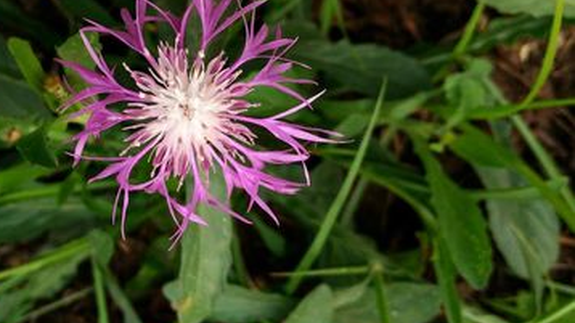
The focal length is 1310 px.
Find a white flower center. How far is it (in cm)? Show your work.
Position in the image: (185, 111)
Opposite edges: (183, 52), (187, 172)
Size in the image = √((187 − 183)² + (172 − 52)²) = 120 px
True size ≈ 2.0 cm
Depth = focal length × true size ÷ size in the image = 1310 × 2.0 ÷ 120 = 21.8 cm
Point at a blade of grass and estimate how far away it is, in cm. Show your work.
Position in the image: (338, 200)
Opposite edges: (293, 293), (386, 82)
Size in the image = √((386 − 293)² + (293 − 82)²) = 231 px
True size ≈ 4.6 cm
Depth = focal length × true size ÷ size in the image = 1310 × 4.6 ÷ 231 = 26.1 cm
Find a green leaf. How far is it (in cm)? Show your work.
Position in the image: (508, 214)
Opposite edges: (473, 129), (545, 272)
Size in the image = √((545 − 473)² + (272 − 129)²) = 160 px
True size ≈ 3.4 cm
Depth = focal length × true size ÷ size in the image = 1310 × 3.4 ÷ 160 = 27.8 cm
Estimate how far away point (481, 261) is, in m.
0.250
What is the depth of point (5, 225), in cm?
28.7
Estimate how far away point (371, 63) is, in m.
0.273
